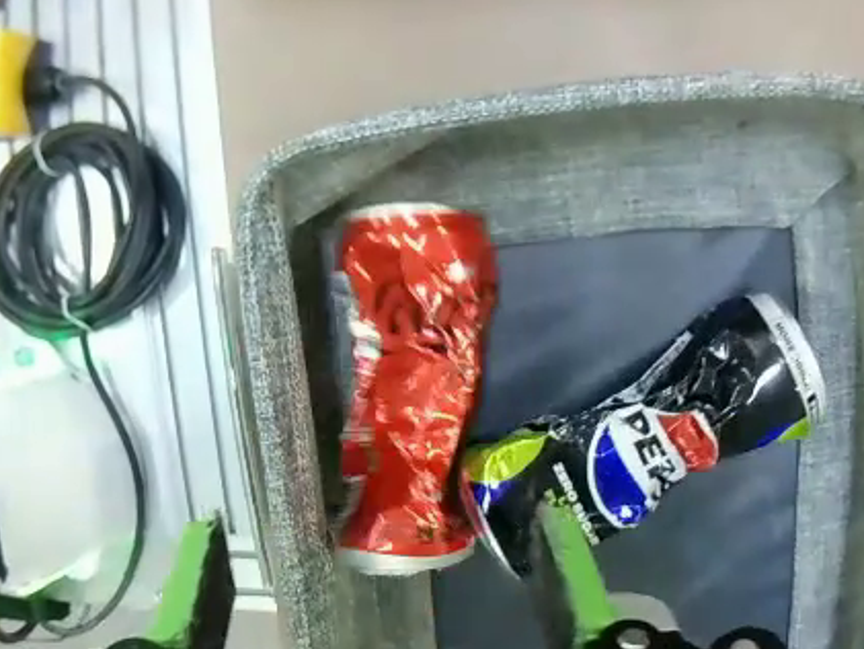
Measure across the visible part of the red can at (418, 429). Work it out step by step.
True size ≈ 12.4 cm
Edges: (417, 572), (420, 204)
Size in pixels = √((420 - 417)² + (572 - 204)²) = 368 px
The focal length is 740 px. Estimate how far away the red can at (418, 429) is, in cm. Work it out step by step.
Depth = focal length · true size / size in pixels = 740 · 12.4 / 368 = 24.9 cm
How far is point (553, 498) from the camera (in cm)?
25.1
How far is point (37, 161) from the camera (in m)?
0.483
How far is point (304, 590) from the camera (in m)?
0.252
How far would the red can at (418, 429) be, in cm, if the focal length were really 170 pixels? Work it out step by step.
Depth = focal length · true size / size in pixels = 170 · 12.4 / 368 = 5.7 cm
